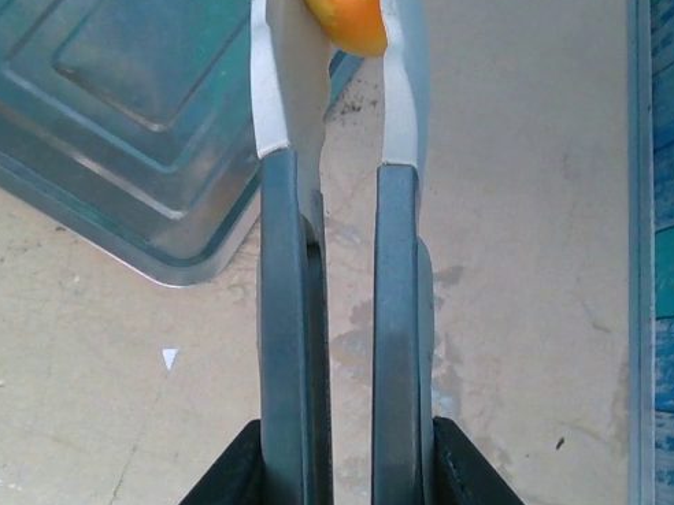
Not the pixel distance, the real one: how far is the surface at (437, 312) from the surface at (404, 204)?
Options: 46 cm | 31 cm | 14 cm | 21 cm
31 cm
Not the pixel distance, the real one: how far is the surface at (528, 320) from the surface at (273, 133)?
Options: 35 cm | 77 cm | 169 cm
35 cm
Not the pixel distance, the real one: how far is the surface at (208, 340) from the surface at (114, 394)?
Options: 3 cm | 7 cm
7 cm
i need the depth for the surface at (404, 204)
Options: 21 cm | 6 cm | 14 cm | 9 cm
9 cm
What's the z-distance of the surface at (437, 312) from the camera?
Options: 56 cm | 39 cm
39 cm
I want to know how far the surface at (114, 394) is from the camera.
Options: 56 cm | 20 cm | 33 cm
33 cm
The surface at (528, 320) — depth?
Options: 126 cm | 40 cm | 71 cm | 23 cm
40 cm
